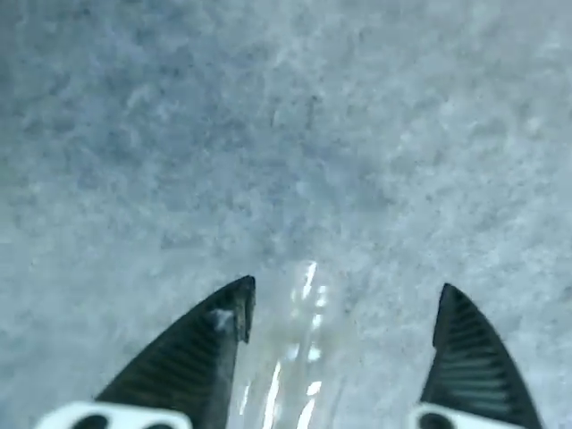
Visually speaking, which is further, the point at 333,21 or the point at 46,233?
the point at 46,233

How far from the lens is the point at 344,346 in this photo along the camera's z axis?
0.166 m

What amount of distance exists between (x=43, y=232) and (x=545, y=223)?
0.599ft

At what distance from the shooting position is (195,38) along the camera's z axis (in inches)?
4.91

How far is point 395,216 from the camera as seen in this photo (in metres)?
0.145

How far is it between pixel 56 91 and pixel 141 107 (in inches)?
1.07

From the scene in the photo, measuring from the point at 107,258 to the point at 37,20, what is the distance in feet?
0.268

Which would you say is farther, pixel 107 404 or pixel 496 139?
pixel 496 139

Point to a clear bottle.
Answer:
(300, 366)

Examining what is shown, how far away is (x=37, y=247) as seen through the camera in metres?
0.150

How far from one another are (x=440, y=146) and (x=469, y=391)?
0.081 m

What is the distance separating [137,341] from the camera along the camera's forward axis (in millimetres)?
165

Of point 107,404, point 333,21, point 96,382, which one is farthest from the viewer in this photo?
point 96,382

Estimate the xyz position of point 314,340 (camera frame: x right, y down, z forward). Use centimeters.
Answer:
(0.7, 5.2, 16.5)

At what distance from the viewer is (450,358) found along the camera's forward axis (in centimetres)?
9.1

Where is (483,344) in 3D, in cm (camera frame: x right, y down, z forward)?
(4.4, 3.0, 9.4)

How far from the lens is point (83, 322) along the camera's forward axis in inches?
6.38

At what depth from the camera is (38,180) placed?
14.1cm
